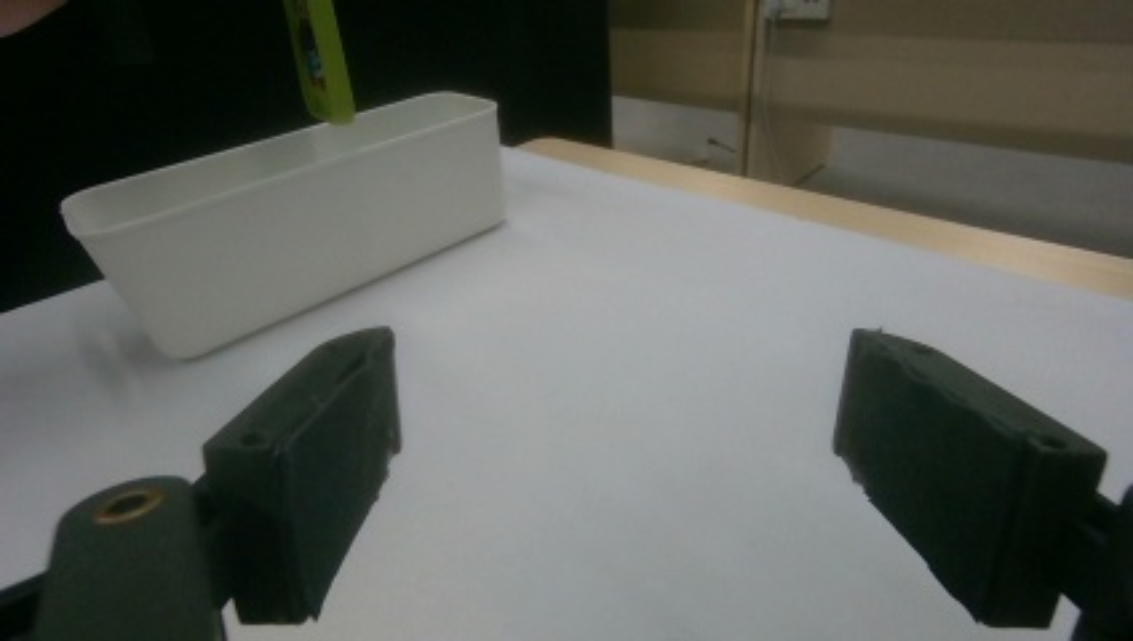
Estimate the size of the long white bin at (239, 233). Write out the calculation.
Actual span ~ 25.7 cm
Edges: (109, 281), (501, 172)
Span in pixels = sqrt((501 - 109)**2 + (281 - 172)**2) = 407 px
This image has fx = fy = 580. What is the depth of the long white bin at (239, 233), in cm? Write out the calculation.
Depth = focal length * actual span / span in pixels = 580 * 25.7 / 407 = 36.6 cm
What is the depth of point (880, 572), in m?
0.206
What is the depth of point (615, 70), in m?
2.038
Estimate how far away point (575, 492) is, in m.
0.250
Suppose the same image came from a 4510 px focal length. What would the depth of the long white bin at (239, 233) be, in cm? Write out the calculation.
Depth = focal length * actual span / span in pixels = 4510 * 25.7 / 407 = 284.8 cm
